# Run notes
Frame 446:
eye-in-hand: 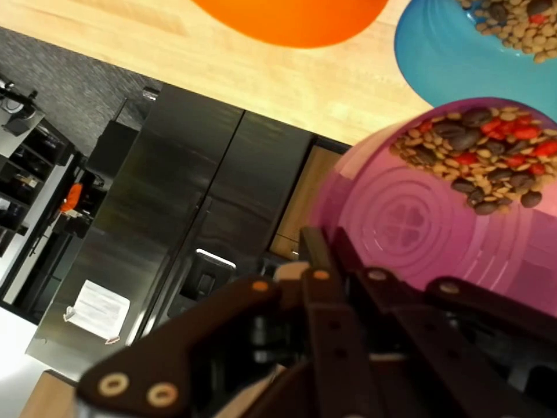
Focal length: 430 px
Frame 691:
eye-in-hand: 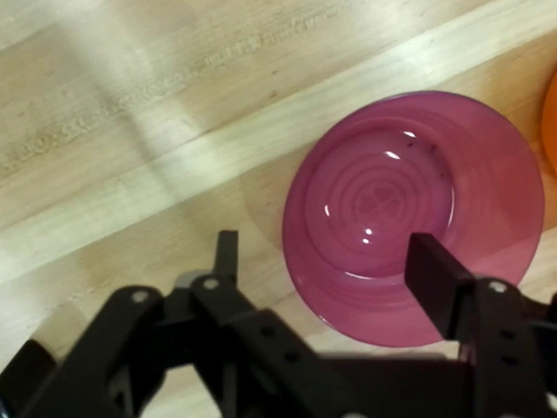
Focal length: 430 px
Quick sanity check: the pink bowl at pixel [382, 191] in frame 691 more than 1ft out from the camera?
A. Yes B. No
B.
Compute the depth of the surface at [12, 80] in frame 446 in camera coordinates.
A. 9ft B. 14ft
B.
